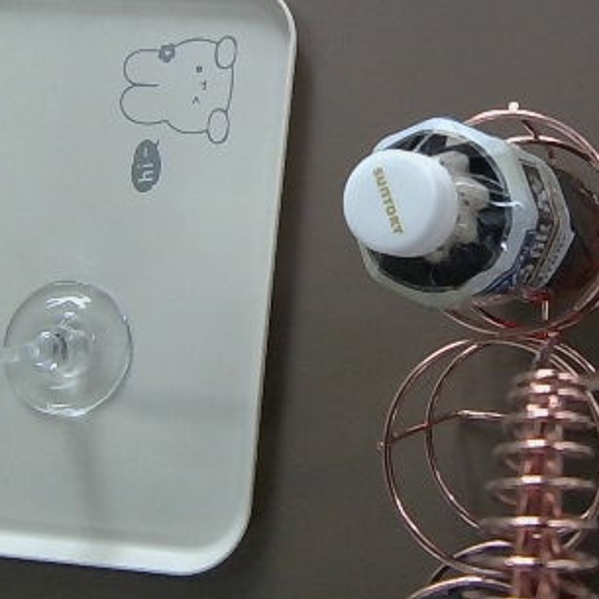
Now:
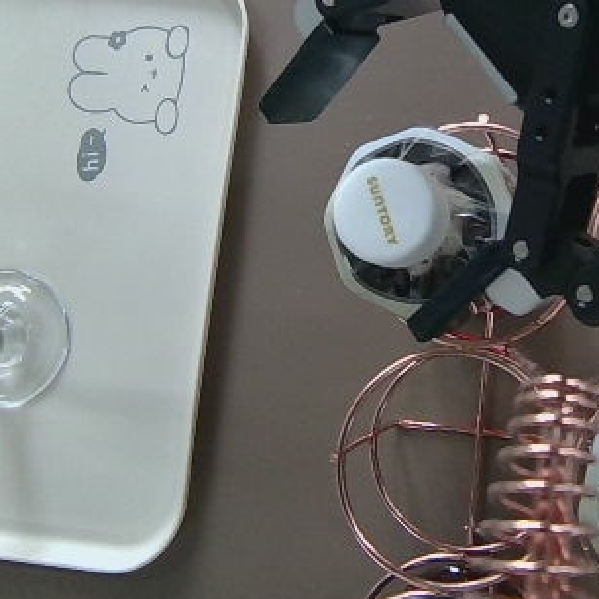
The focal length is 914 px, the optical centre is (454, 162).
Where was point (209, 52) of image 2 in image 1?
[257, 61]
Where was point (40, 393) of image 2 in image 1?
[104, 401]
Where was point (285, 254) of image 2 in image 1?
[340, 257]
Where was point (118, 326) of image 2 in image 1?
[179, 333]
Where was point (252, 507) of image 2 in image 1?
[317, 506]
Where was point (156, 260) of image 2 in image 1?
[213, 267]
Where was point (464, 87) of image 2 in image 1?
[510, 88]
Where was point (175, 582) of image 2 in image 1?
[244, 581]
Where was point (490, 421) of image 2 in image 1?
hidden
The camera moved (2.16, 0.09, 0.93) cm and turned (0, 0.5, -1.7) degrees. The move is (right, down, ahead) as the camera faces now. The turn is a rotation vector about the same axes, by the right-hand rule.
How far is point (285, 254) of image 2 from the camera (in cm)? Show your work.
Match in image 1: (340, 257)
Lens distortion: small
With the camera's turn undone = (340, 257) rotated by (0, -0.5, 1.7) degrees = (329, 254)
Disparity in x = 329 - 285 = 44 px
Pixels from centre = 329 - 454 = -125 px
Depth = (focal length * move right - pixels from centre * move ahead) / disparity = (914 * 2.16 - (-125) * 0.93) / 44 = (1974.24 - (-116.25)) / 44 = 2090.49 / 44 = 47.5 cm
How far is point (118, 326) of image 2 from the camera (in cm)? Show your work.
Match in image 1: (179, 333)
Lens distortion: small
With the camera's turn undone = (179, 333) rotated by (0, -0.5, 1.7) degrees = (165, 325)
Disparity in x = 165 - 118 = 47 px
Pixels from centre = 165 - 454 = -289 px
Depth = (focal length * move right - pixels from centre * move ahead) / disparity = (914 * 2.16 - (-289) * 0.93) / 47 = (1974.24 - (-268.77)) / 47 = 2243.01 / 47 = 47.7 cm
